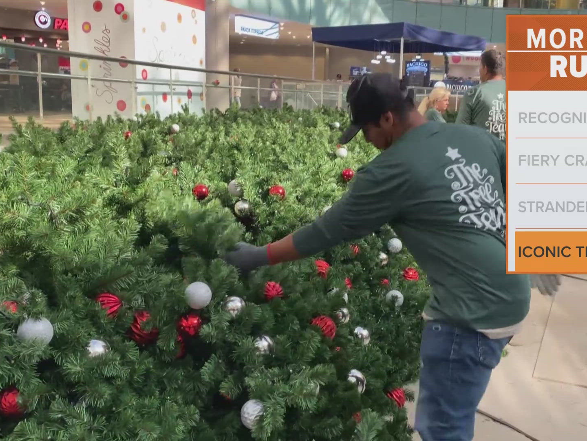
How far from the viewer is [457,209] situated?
1.78 m

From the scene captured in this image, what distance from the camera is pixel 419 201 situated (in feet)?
5.86

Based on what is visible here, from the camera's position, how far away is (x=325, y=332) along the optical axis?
2130 millimetres

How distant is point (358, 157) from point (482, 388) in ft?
9.14

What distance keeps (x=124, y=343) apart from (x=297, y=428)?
59 cm

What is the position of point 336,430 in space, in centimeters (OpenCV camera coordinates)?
(13, 64, 196)

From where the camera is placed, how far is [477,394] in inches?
75.0

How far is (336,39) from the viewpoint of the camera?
1210cm

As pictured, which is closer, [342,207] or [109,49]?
[342,207]

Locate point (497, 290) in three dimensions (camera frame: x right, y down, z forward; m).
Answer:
(0.58, 0.20, 1.80)

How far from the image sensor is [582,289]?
5171mm

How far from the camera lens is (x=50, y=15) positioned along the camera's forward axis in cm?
2534

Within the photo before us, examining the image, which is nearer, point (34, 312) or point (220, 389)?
point (34, 312)

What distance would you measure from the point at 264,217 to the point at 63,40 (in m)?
27.4

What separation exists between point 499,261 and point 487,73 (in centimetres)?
300

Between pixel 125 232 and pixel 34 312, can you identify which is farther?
pixel 125 232

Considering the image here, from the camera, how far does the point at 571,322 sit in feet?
14.4

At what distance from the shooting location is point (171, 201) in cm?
212

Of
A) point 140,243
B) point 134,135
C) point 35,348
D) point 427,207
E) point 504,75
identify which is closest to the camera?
point 35,348

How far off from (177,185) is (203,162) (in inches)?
31.1

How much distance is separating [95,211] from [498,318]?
1.23 m

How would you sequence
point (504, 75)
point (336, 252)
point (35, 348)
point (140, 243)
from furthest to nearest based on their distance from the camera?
point (504, 75)
point (336, 252)
point (140, 243)
point (35, 348)

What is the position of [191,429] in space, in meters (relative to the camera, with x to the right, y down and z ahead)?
(-0.29, 0.58, 1.82)
